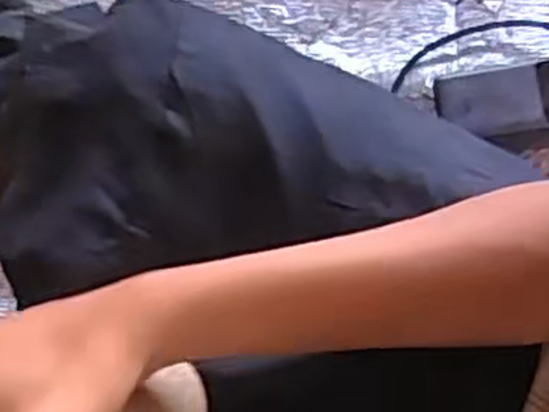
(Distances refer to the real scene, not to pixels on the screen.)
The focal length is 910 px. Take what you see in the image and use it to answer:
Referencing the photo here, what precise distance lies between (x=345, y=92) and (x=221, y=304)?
19.2cm

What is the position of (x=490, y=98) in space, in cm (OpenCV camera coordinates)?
(15.1, -7.6, 62.8)

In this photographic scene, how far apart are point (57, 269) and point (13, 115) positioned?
9.9cm

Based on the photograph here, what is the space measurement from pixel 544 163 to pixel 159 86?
0.30 meters

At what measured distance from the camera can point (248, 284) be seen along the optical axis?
1.380 ft

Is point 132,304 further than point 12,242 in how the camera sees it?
No

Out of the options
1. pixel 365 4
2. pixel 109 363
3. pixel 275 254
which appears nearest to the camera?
pixel 109 363

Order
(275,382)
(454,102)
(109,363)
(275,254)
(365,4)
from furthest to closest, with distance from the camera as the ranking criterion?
(365,4)
(454,102)
(275,382)
(275,254)
(109,363)

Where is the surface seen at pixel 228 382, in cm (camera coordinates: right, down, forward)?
(-2.5, 9.6, 49.6)

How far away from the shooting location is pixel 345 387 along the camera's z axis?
493mm

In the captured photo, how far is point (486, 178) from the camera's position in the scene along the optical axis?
530mm

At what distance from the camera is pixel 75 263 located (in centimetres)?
51.6

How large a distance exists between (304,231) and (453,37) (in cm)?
27.1

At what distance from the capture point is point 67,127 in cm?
53.0

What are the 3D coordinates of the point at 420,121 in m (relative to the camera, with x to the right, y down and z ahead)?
(0.091, -0.053, 0.564)

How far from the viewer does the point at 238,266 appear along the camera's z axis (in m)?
0.43

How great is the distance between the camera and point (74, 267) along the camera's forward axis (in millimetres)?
516

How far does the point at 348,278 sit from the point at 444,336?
6.4 centimetres

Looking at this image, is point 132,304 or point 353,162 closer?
point 132,304

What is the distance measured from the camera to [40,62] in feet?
1.86

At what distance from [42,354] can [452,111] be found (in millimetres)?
358

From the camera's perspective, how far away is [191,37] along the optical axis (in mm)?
535

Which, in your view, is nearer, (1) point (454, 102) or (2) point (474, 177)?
(2) point (474, 177)
